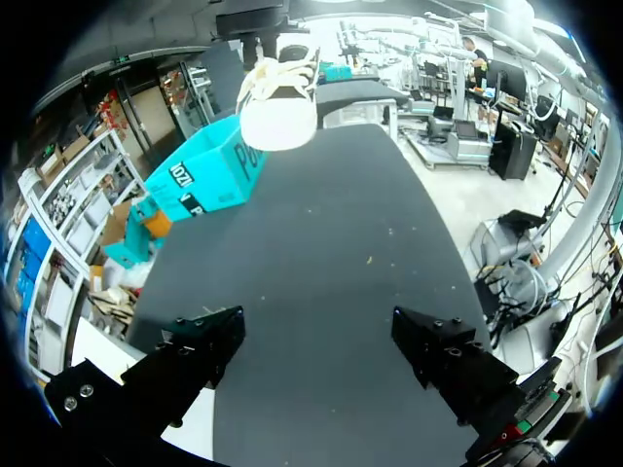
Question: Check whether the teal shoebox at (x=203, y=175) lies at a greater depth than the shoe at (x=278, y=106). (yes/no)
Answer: yes

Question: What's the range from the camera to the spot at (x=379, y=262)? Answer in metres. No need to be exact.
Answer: ~0.30m

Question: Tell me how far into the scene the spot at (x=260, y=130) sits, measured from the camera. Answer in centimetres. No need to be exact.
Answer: ~19cm

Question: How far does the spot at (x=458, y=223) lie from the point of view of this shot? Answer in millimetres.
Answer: ~1175mm

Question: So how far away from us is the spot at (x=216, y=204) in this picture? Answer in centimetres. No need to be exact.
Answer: ~47cm

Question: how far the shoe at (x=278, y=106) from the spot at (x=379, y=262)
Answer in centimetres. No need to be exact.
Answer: ~25cm

